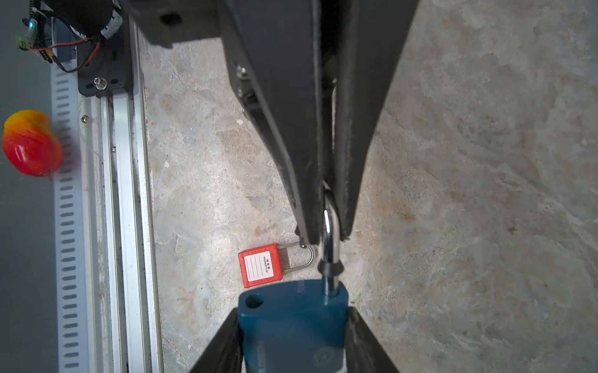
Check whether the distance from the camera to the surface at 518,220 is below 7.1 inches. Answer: no
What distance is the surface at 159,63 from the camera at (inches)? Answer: around 11.6 inches
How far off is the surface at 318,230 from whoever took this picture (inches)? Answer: around 3.2 inches
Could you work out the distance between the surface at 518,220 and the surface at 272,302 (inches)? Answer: around 12.6 inches
